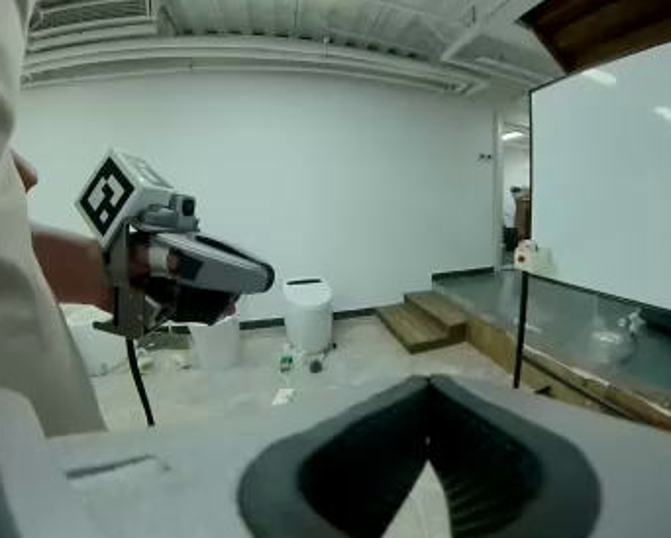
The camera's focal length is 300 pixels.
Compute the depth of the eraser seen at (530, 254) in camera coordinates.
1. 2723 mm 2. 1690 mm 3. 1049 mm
3
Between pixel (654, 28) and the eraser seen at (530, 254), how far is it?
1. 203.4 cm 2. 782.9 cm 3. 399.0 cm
1
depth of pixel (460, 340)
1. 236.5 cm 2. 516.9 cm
1
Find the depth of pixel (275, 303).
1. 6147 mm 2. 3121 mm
2
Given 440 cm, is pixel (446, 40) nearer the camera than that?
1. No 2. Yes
2
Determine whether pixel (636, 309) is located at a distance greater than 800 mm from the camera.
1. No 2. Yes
2
